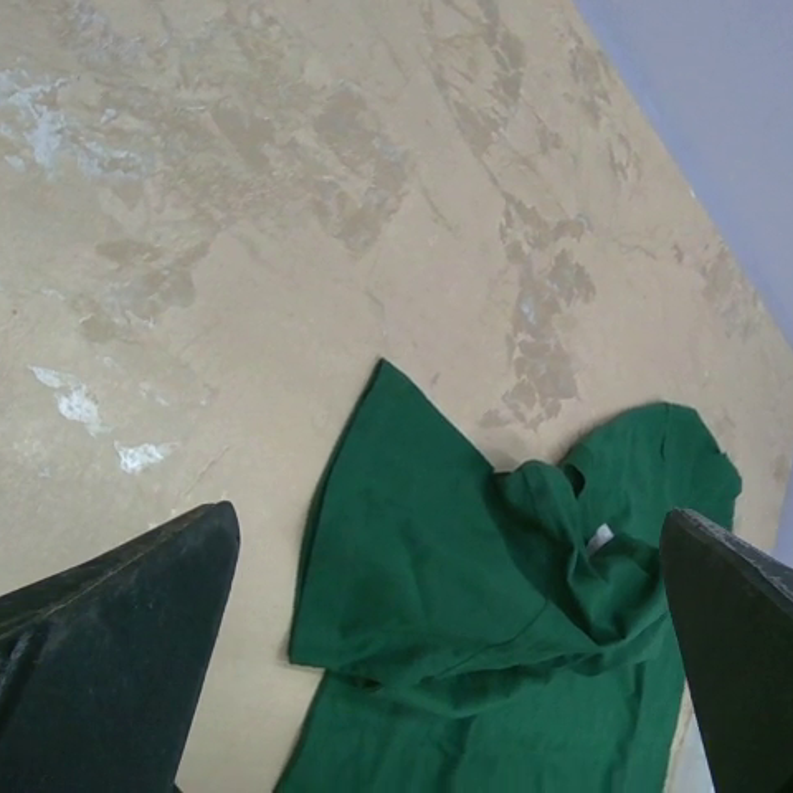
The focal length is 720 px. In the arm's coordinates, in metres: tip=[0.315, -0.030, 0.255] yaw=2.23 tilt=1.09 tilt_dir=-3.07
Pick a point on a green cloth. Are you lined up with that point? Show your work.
Green cloth: pixel (486, 635)
Spot straight below the gripper: (67, 449)
Gap right in the picture ≈ 0.201 m
Gap up in the picture ≈ -0.115 m
Picture right, in the arm's axes = (cos(yaw), sin(yaw)) = (cos(2.23), sin(2.23)) = (-0.612, 0.790)
Picture up, in the arm's axes = (-sin(yaw), cos(yaw)) = (-0.790, -0.612)
Move = gap right × picture right + gap up × picture up = 0.201 × (-0.612, 0.790) + (-0.115) × (-0.790, -0.612) = (-0.032, 0.229) m
New position = tip + move = (0.315, -0.030) + (-0.032, 0.229) = (0.283, 0.199) m
Distance to move = √((-0.032)² + 0.229²) = 0.231 m
Lined up (within 0.02 m)? 0.231 ≥ 0.02, so no
